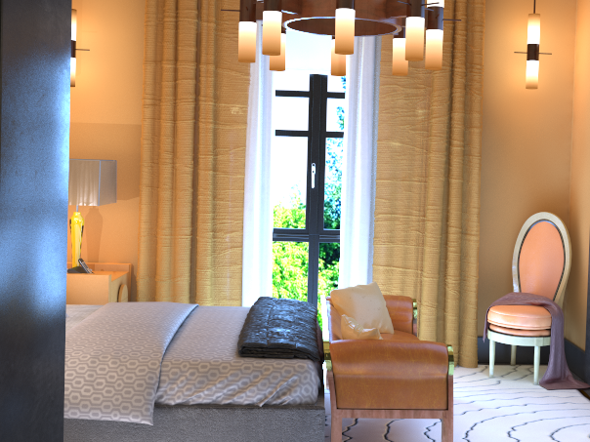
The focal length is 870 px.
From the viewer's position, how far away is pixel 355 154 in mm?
6251

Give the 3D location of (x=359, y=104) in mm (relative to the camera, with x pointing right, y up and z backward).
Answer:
(466, 834, -6176)

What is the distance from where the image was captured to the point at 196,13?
6108 mm

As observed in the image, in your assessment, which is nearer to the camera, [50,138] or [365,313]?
[50,138]

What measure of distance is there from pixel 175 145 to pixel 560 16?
297 cm

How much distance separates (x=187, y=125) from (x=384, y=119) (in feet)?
4.56

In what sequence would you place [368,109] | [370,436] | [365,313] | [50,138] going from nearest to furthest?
1. [50,138]
2. [370,436]
3. [365,313]
4. [368,109]

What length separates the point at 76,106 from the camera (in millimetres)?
6351

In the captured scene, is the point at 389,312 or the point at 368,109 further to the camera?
the point at 368,109

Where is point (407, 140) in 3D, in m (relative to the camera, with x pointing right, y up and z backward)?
(0.81, 0.58, -6.17)

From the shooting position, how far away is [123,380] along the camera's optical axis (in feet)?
12.9

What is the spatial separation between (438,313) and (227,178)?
1.81 meters

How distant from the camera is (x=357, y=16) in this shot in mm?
4104

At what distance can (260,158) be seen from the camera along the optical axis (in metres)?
6.25

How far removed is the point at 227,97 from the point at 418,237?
170 centimetres

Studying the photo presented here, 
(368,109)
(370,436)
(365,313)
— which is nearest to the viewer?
(370,436)

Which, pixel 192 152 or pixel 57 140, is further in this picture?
pixel 192 152

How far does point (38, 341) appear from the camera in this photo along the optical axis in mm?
2462

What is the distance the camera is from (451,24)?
19.8 feet

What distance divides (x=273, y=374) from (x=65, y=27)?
1943 millimetres

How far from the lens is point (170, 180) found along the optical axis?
6.16 metres

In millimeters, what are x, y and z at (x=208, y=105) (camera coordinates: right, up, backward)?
(-600, 808, -6121)

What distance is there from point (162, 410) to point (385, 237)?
2.67 metres
